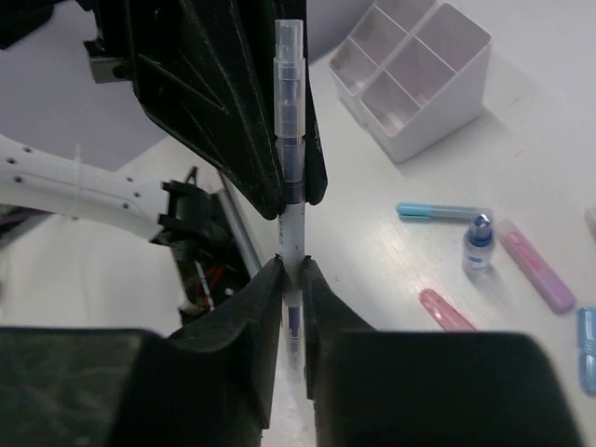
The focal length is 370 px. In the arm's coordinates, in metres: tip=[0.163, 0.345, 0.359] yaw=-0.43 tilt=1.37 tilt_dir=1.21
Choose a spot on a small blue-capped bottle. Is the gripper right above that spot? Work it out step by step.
Small blue-capped bottle: pixel (479, 241)
Where the gripper would land: (291, 267)
Error right in the image ≈ 0.099 m
Error up in the image ≈ 0.097 m
Image right, in the arm's axes = (cos(yaw), sin(yaw)) = (cos(-0.43), sin(-0.43)) = (0.909, -0.417)
Image up, in the arm's axes = (-sin(yaw), cos(yaw)) = (0.417, 0.909)
Move = error right · image right + error up · image up = 0.099 · (0.909, -0.417) + 0.097 · (0.417, 0.909) = (0.130, 0.047) m
Goal = tip + move = (0.163, 0.345) + (0.130, 0.047) = (0.293, 0.392) m
Distance to move = √(0.130² + 0.047²) = 0.138 m
Lined up (within 0.02 m)? 0.138 ≥ 0.02, so no
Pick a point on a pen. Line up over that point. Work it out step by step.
Pen: pixel (411, 211)
Where the gripper would land: (291, 267)
Error right in the image ≈ 0.036 m
Error up in the image ≈ 0.186 m
Image right, in the arm's axes = (cos(yaw), sin(yaw)) = (cos(-0.43), sin(-0.43)) = (0.909, -0.417)
Image up, in the arm's axes = (-sin(yaw), cos(yaw)) = (0.417, 0.909)
Move = error right · image right + error up · image up = 0.036 · (0.909, -0.417) + 0.186 · (0.417, 0.909) = (0.110, 0.154) m
Goal = tip + move = (0.163, 0.345) + (0.110, 0.154) = (0.273, 0.499) m
Distance to move = √(0.110² + 0.154²) = 0.189 m
Lined up to begin with (within 0.02 m)? 0.189 ≥ 0.02, so no
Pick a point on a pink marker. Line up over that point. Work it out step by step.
Pink marker: pixel (553, 291)
Where the gripper would land: (291, 267)
Error right in the image ≈ 0.171 m
Error up in the image ≈ 0.064 m (measured in the arm's xy plane; from this camera angle, the point appears below the landing spot)
Image right, in the arm's axes = (cos(yaw), sin(yaw)) = (cos(-0.43), sin(-0.43)) = (0.909, -0.417)
Image up, in the arm's axes = (-sin(yaw), cos(yaw)) = (0.417, 0.909)
Move = error right · image right + error up · image up = 0.171 · (0.909, -0.417) + 0.064 · (0.417, 0.909) = (0.182, -0.013) m
Goal = tip + move = (0.163, 0.345) + (0.182, -0.013) = (0.345, 0.332) m
Distance to move = √(0.182² + (-0.013)²) = 0.182 m
Lined up to begin with (within 0.02 m)? 0.182 ≥ 0.02, so no
